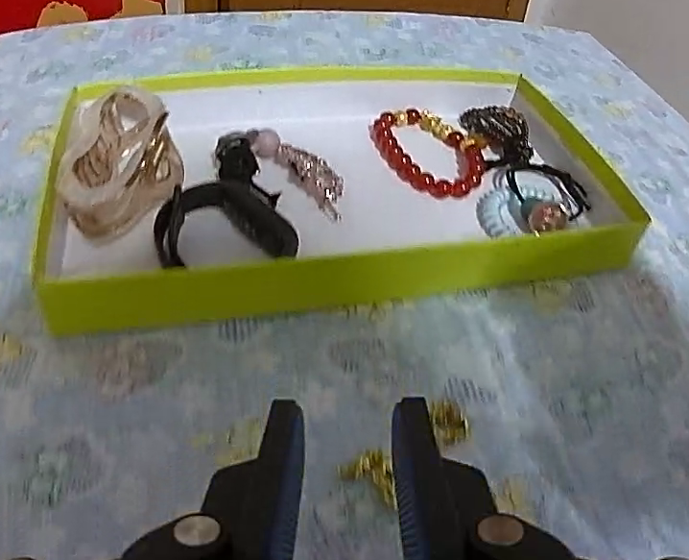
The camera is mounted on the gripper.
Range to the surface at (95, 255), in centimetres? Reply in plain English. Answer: The surface at (95, 255) lies at roughly 24.5 centimetres from the camera.
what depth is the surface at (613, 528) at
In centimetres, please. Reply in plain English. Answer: The surface at (613, 528) lies at roughly 18.6 centimetres from the camera.
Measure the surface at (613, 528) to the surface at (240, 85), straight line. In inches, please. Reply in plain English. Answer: A straight line from the surface at (613, 528) to the surface at (240, 85) would be 11.3 inches long.
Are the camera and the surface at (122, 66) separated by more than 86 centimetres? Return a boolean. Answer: False
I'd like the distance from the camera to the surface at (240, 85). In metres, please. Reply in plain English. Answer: The distance between the lens and the surface at (240, 85) is 0.319 metres.
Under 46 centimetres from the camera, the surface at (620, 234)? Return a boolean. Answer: True
